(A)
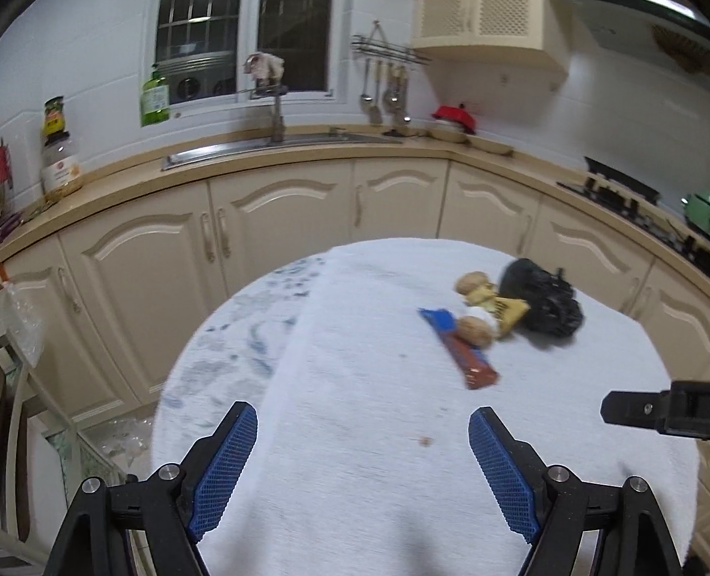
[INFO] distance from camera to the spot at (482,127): 147.2 centimeters
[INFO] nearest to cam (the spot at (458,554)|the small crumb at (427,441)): the spot at (458,554)
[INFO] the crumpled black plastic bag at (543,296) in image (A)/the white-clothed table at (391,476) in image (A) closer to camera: the white-clothed table
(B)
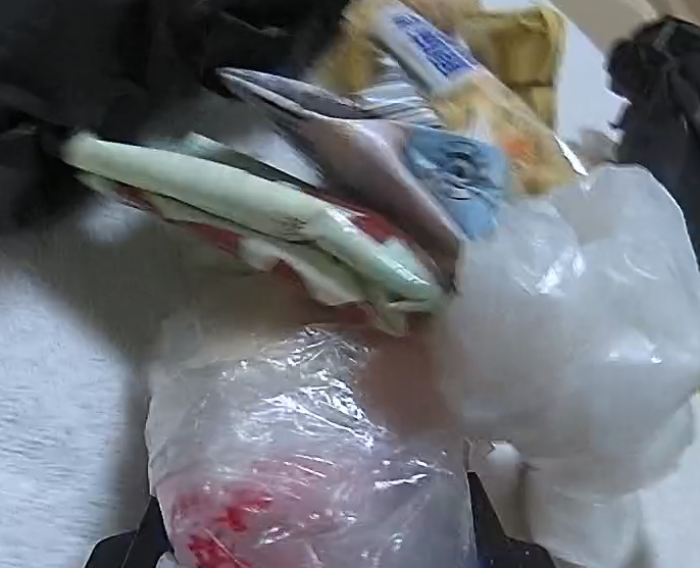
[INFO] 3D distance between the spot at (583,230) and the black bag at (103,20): 9.8 centimeters
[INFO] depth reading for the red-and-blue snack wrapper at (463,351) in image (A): 28.3 centimeters
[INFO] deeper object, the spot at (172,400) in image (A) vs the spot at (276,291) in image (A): the spot at (276,291) in image (A)
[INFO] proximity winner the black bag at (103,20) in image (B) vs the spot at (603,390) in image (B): the spot at (603,390) in image (B)
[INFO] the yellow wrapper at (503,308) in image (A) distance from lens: 31.5 centimeters
